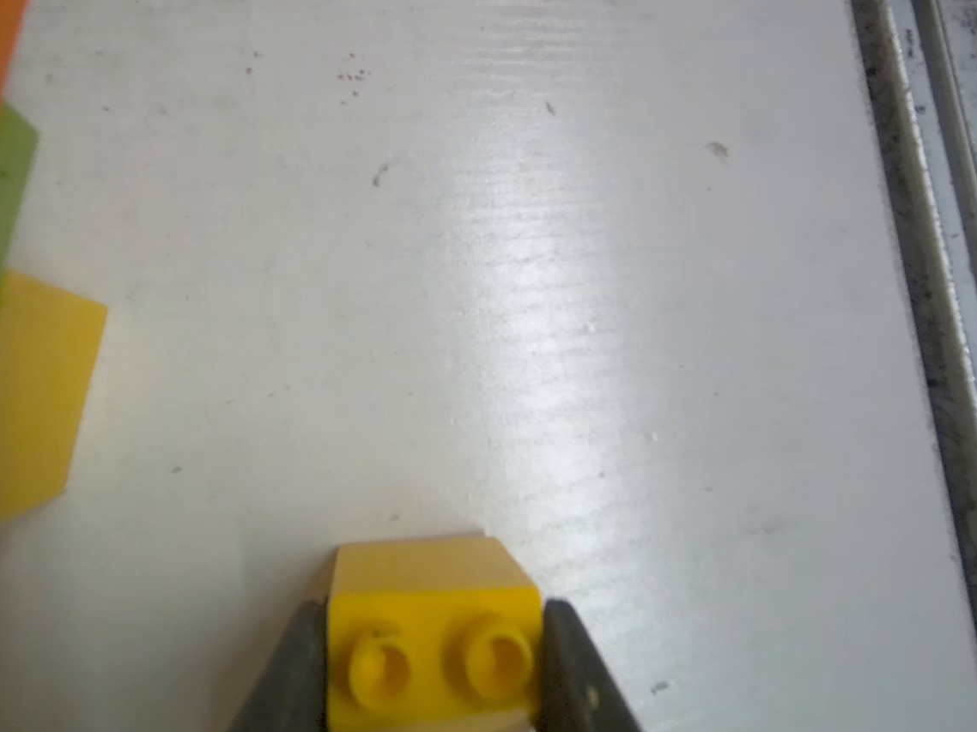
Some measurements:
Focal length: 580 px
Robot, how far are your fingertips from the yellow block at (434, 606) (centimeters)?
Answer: 1.5
